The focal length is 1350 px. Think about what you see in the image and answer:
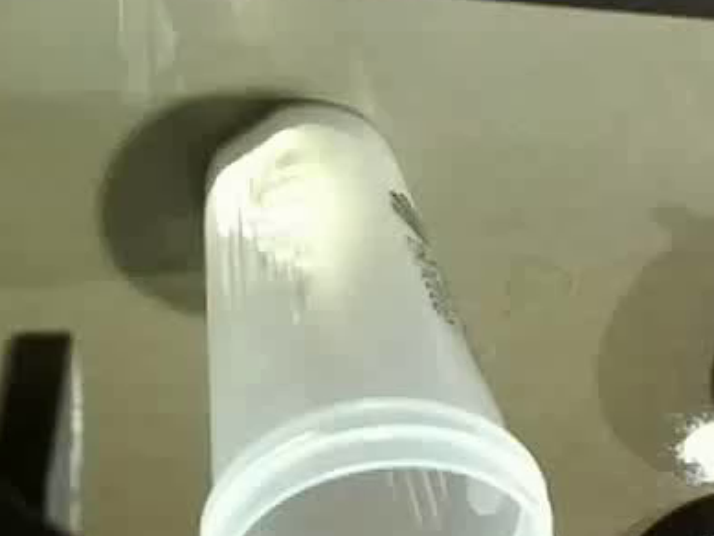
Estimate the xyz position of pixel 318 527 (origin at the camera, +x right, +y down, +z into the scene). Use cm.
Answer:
(-1.2, 7.5, 39.3)

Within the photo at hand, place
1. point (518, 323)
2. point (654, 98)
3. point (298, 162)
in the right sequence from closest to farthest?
point (298, 162) < point (654, 98) < point (518, 323)

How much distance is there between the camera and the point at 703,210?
1.764ft

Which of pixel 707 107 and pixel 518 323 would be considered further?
pixel 518 323

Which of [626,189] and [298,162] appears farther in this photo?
[626,189]

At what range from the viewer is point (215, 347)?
0.415m

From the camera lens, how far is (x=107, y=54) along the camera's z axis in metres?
0.462

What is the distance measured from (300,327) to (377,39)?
0.457ft

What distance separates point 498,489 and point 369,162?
148 millimetres

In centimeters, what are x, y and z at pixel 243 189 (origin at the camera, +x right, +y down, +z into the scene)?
(-4.0, -2.7, 46.1)

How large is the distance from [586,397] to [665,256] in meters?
0.075

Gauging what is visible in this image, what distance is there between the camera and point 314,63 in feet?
1.562

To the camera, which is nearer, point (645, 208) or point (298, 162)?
point (298, 162)

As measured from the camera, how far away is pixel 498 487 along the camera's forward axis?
356 mm

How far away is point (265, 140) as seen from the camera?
1.559 ft

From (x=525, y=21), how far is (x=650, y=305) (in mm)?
144

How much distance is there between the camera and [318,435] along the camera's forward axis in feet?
1.108

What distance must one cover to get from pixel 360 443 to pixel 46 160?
0.201 meters

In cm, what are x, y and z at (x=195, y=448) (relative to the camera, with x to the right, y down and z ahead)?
(-6.9, 7.7, 57.1)

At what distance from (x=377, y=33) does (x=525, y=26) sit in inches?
2.06

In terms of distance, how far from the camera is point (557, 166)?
0.516 m

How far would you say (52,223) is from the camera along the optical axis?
49.7cm

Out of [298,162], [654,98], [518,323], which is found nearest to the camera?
[298,162]
